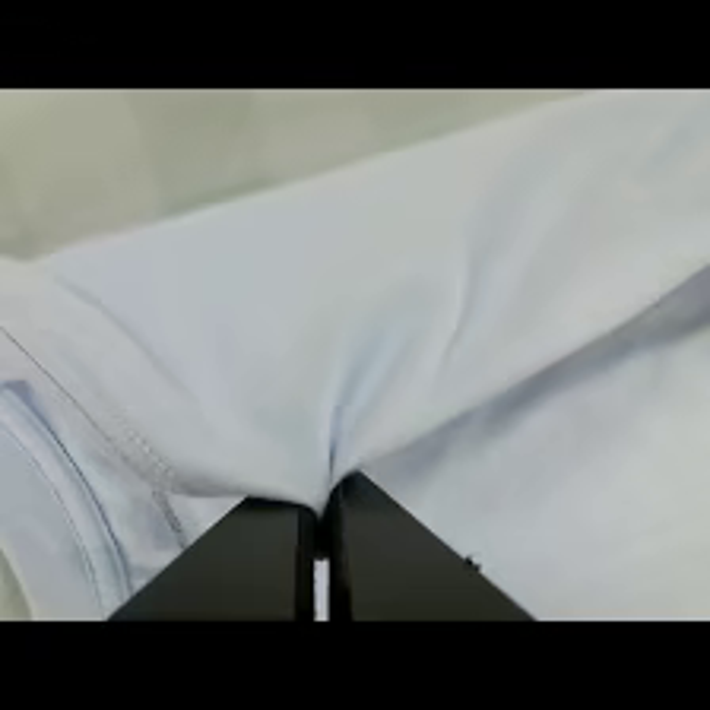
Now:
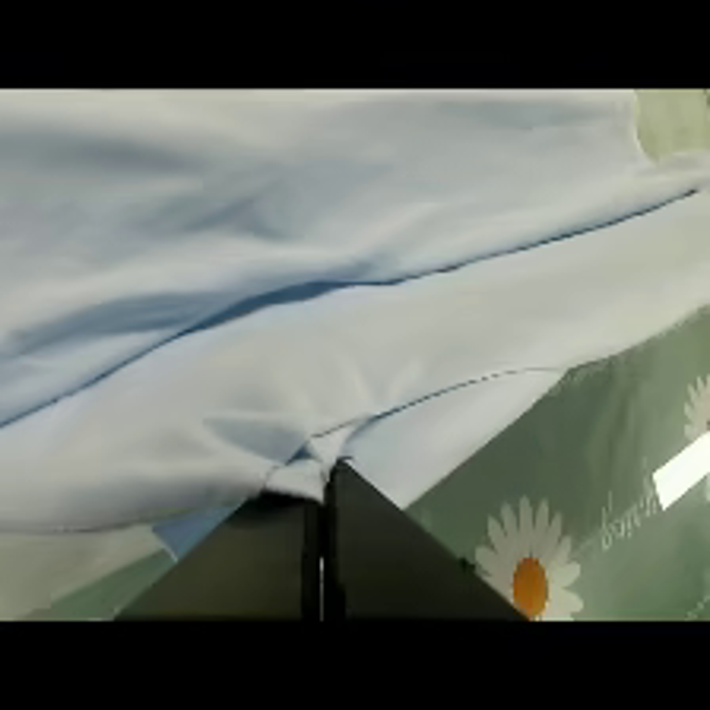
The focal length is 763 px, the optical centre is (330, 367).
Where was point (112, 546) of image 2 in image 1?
out of view
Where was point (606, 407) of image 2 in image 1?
out of view
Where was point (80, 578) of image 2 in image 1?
out of view
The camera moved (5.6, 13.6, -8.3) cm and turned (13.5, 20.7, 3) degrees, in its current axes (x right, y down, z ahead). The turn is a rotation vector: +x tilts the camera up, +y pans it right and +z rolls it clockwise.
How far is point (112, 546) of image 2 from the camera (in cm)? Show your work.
Match in image 1: out of view, so can't triangulate
Depth ≈ 33.4 cm
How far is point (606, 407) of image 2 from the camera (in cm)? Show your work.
Match in image 1: out of view, so can't triangulate
Depth ≈ 60.5 cm
